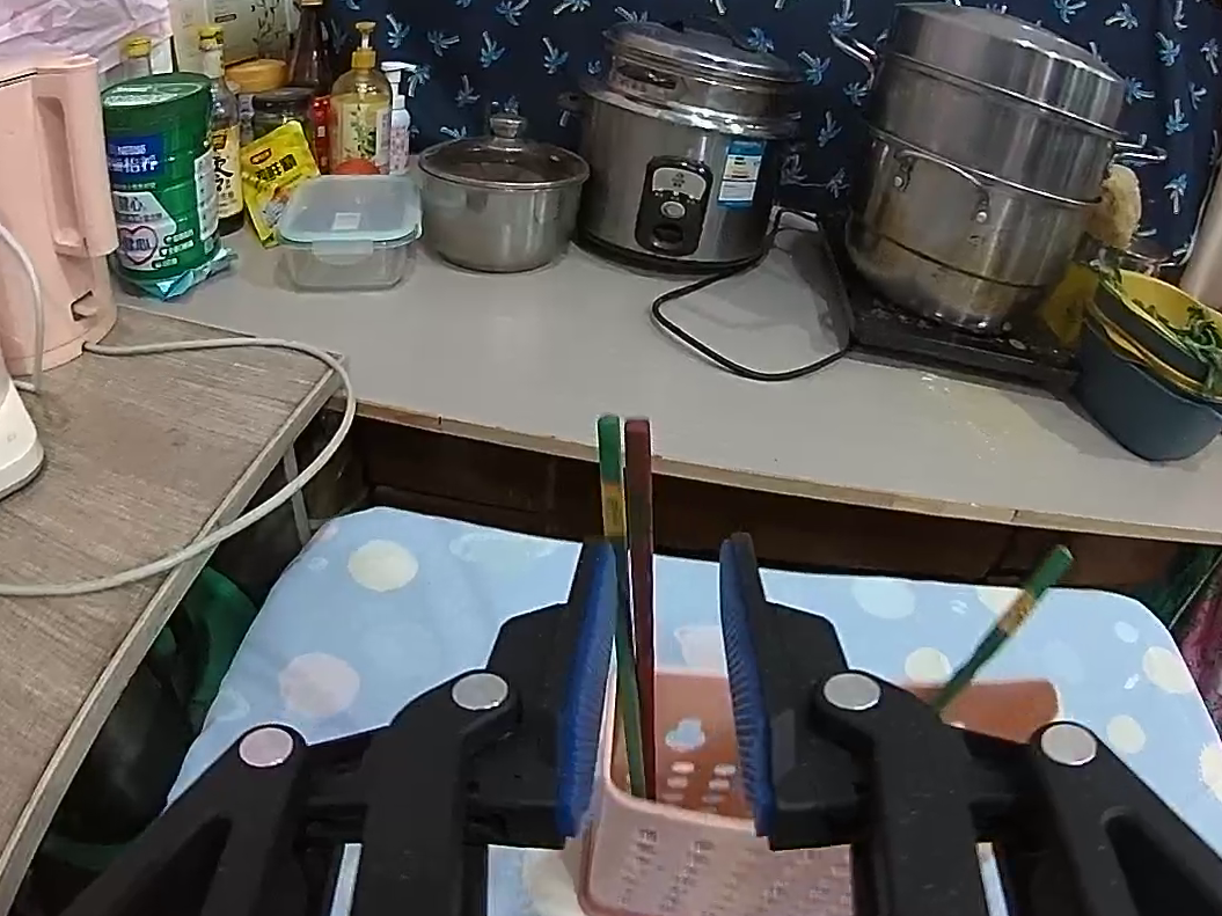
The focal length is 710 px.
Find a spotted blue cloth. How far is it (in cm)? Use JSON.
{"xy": [383, 608], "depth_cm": 40.1}
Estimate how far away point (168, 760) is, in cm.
42.8
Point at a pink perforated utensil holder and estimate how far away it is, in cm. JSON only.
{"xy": [679, 864], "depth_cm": 21.6}
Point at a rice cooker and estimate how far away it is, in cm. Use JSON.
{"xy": [693, 122], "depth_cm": 70.1}
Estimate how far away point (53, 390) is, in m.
0.397
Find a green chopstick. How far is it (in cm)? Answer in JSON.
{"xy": [1059, 561], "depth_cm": 23.2}
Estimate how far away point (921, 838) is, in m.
0.052
